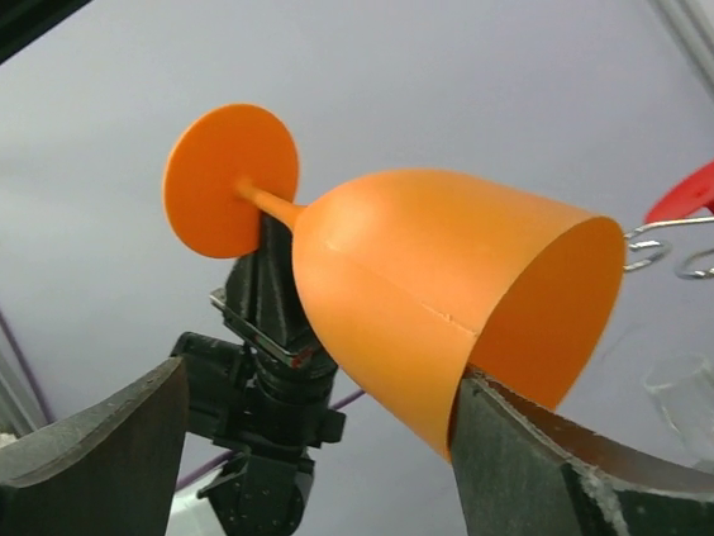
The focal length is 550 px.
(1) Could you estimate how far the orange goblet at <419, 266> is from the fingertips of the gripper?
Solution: ~39 millimeters
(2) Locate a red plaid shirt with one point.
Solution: Not in the image
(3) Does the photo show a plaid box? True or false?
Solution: False
